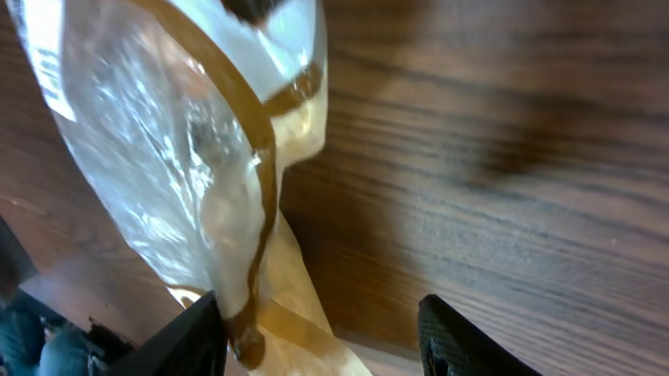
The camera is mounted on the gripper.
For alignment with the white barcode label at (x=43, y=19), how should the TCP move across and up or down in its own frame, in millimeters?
66 mm to the left, then 74 mm up.
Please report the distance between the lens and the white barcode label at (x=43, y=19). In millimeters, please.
77 mm.
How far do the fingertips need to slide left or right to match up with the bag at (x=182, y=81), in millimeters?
29 mm to the left.
